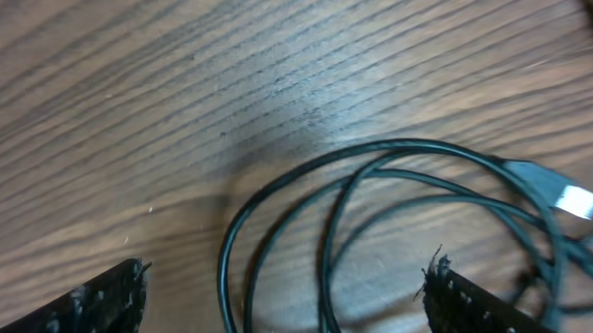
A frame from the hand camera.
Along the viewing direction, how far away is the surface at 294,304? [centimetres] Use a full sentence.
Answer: The distance from the camera to the surface at 294,304 is 17.0 centimetres.
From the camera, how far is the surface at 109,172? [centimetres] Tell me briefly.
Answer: The surface at 109,172 is at a depth of 16.4 centimetres.
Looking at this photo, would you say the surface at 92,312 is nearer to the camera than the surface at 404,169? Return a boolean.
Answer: true
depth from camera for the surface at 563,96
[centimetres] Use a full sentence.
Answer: The estimated depth of the surface at 563,96 from the camera is 16.7 centimetres.
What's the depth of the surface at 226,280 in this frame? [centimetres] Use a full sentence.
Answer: The camera sees the surface at 226,280 at a depth of 16.1 centimetres.
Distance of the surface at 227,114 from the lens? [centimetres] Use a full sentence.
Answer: The distance from the camera to the surface at 227,114 is 16.4 centimetres.
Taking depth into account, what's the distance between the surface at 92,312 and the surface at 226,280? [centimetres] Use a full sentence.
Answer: The segment joining the surface at 92,312 and the surface at 226,280 has a length of 9.3 centimetres.
